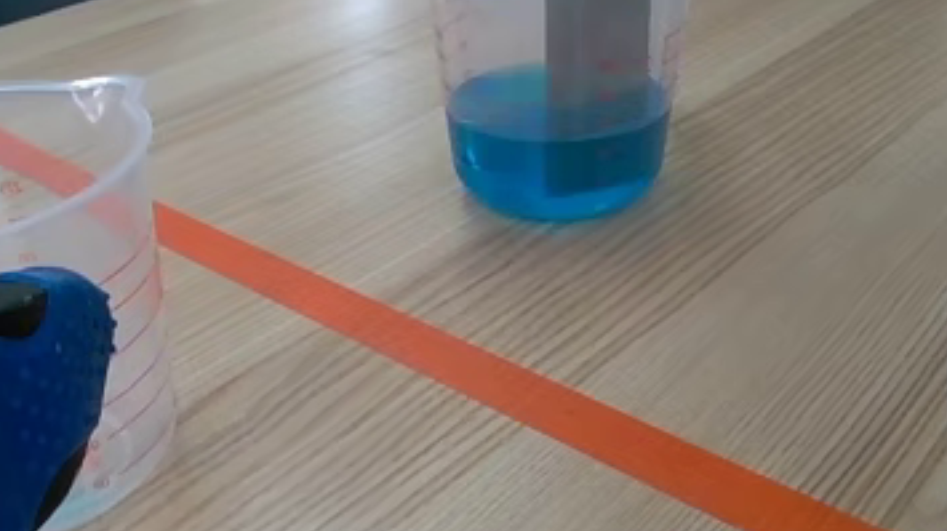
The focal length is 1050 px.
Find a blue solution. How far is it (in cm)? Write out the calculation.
Location: (580, 156)
Edges: (448, 131), (662, 157)
Span in the image = √((662 - 448)² + (157 - 131)²) = 216 px
True span ≈ 7.5 cm
Distance = focal length · true span / span in the image = 1050 · 7.5 / 216 = 36.5 cm
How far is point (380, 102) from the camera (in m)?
0.482
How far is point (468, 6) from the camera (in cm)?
32.9
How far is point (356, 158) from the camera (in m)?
0.430
